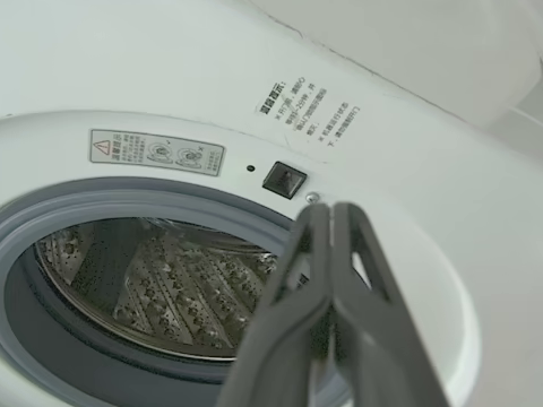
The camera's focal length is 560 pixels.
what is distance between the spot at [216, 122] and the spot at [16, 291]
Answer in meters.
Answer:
Around 0.305 m
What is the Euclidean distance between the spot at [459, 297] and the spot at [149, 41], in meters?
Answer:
Around 0.273 m
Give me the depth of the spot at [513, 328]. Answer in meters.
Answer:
Around 0.405 m
